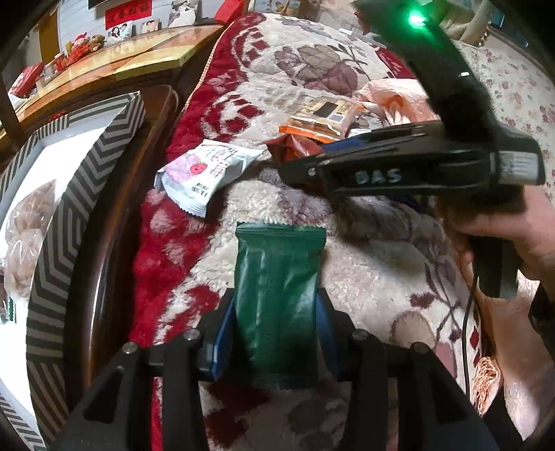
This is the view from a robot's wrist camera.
Input: Which would the camera see as farther away: the point at (322, 117) or the point at (205, 173)? Reply in plain English.
Output: Comparing the point at (322, 117) with the point at (205, 173), the object at greater depth is the point at (322, 117).
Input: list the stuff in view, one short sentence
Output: There are several snack packets, a flowered blanket, a striped box, a wooden table, a hand and black gripper devices.
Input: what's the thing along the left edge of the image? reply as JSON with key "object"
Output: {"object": "white box with grey striped sides"}
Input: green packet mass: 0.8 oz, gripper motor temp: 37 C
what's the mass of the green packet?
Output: 0.8 oz
Input: Would the fleece blanket at (364, 271) be farther from the viewpoint than the dark green snack packet at (279, 271)? Return a boolean.
Output: True
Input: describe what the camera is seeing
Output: A black gripper holds a dark green packet over a plush red and cream flowered blanket, while a hand works another black gripper device near some other packets.
Input: What's the distance to the surface at (376, 97) from the camera position, in inches? Reply in plain English.
Output: The scene depth at the surface at (376, 97) is 12.1 inches.
Input: Which of the surface at (367, 304) and the surface at (267, 293) is at the front, depth-wise? Reply in plain English.
Output: Between the surface at (367, 304) and the surface at (267, 293), the one that comes first in depth is the surface at (267, 293).
